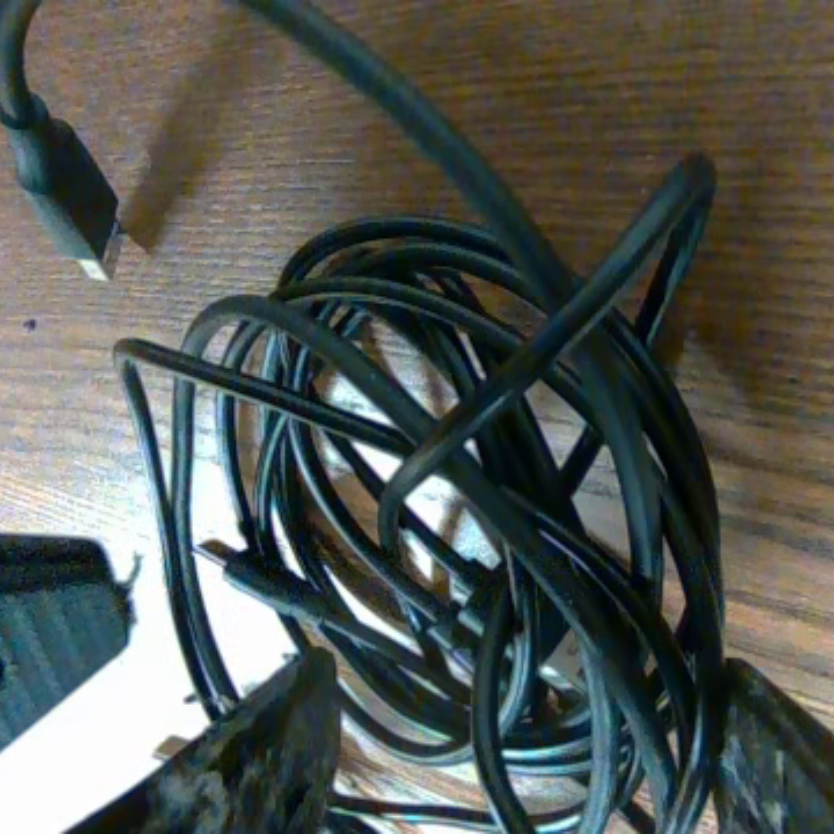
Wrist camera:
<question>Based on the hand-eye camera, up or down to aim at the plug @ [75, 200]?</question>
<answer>Head up to aim at the plug @ [75, 200].</answer>
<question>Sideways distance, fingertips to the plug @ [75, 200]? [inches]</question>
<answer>Probably 3.5 inches left.</answer>
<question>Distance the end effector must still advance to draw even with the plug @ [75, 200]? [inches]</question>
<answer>Something like 3.0 inches.</answer>
